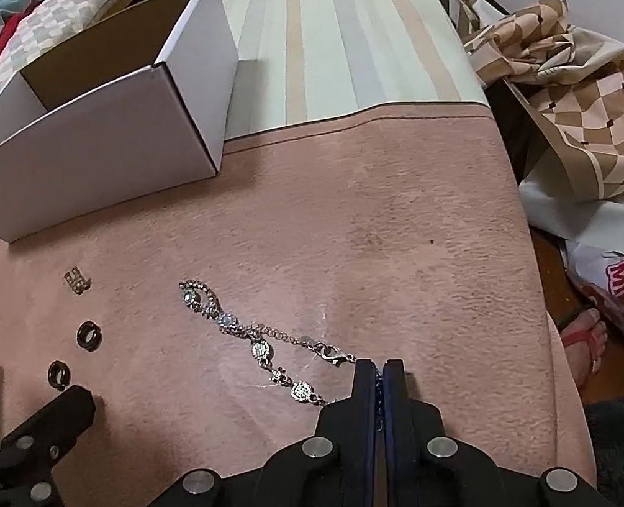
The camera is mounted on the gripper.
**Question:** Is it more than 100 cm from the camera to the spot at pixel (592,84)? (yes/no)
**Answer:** No

